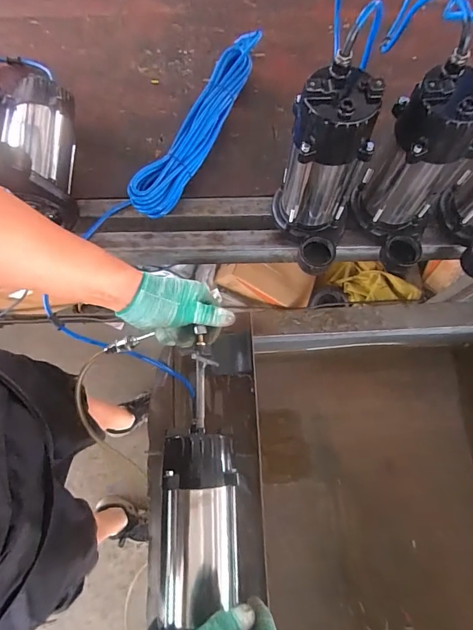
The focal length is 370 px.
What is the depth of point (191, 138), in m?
0.61
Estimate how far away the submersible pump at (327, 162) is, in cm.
49.9
